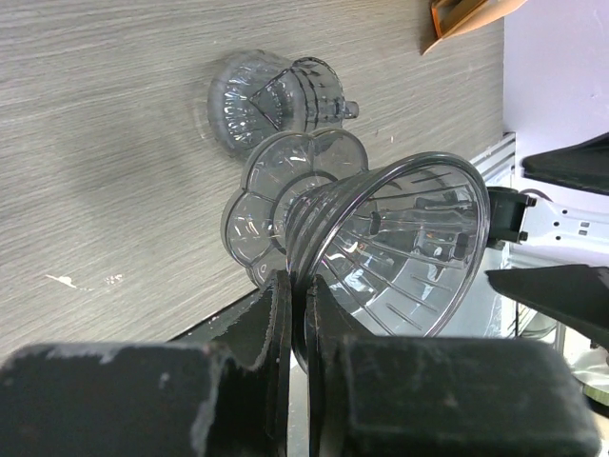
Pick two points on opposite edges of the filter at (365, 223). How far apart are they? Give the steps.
Physical size ≈ 13.1 cm
Edges: (243, 173), (477, 269)
Size in the image = sqrt((477 - 243)^2 + (269 - 173)^2) = 253 px
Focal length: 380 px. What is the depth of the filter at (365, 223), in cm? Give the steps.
Distance = focal length * physical size / size in the image = 380 * 13.1 / 253 = 19.7 cm
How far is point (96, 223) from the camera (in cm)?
30.3
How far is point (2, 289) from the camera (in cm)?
27.0
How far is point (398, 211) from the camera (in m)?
0.189
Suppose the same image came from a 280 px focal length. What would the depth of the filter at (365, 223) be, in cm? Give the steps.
Distance = focal length * physical size / size in the image = 280 * 13.1 / 253 = 14.5 cm
